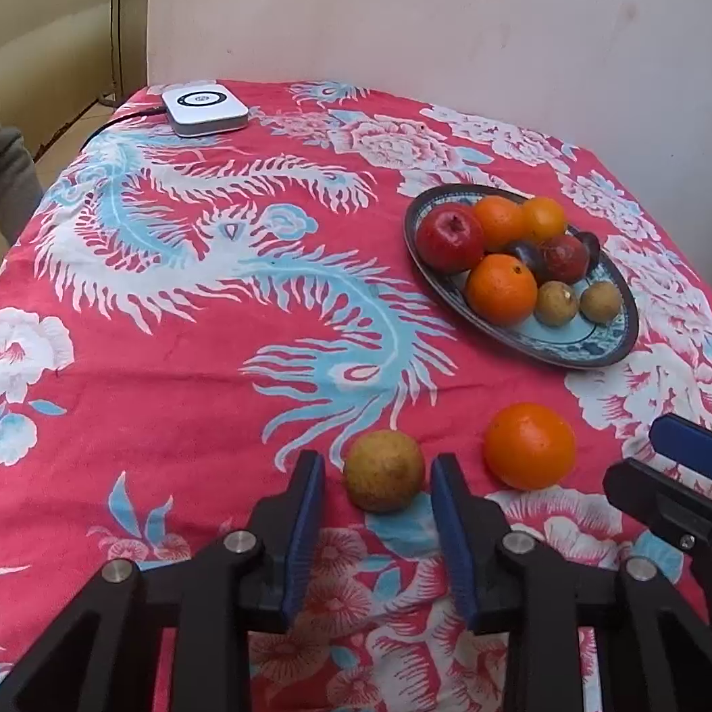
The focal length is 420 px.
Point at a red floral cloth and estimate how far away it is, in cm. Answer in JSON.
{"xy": [197, 311], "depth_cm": 16.4}
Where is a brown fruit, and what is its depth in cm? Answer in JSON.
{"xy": [385, 463], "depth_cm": 12.0}
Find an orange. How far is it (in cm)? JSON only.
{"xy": [527, 451], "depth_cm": 12.9}
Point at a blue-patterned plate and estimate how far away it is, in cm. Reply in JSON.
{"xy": [577, 344], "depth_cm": 19.6}
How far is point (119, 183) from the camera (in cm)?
20.6
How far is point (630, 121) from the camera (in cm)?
42.1
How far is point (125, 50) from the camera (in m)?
1.254
